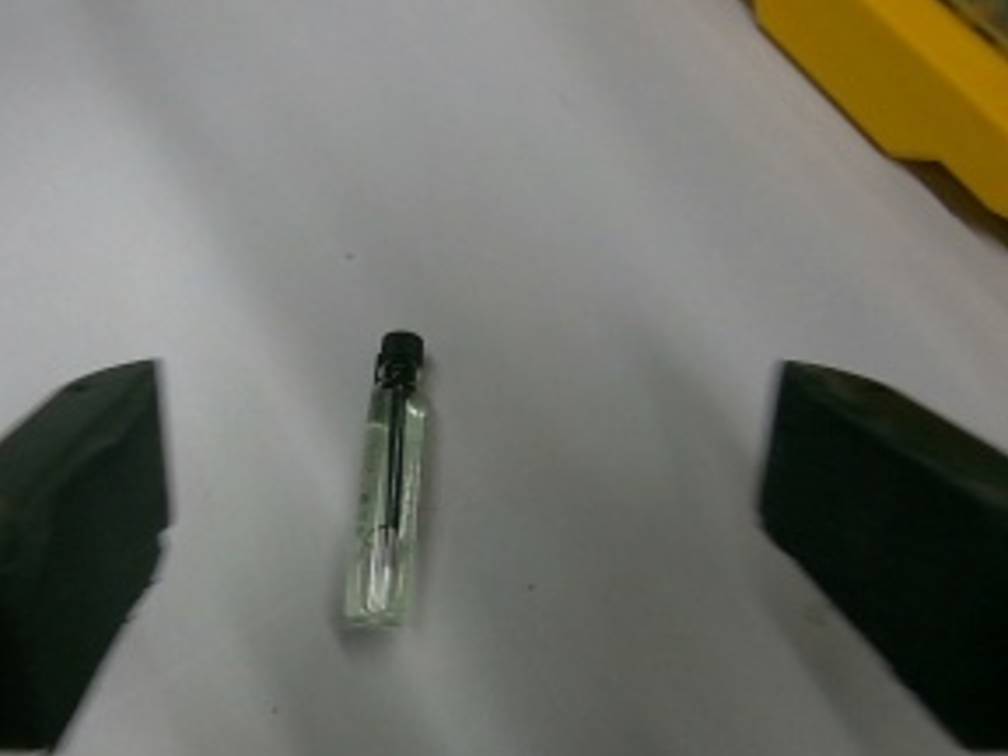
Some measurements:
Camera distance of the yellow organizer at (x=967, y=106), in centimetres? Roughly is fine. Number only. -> 16
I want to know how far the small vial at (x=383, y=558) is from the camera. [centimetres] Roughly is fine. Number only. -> 13
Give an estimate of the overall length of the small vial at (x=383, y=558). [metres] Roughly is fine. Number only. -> 0.05
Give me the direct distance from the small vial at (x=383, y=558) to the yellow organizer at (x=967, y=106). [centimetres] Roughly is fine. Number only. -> 15
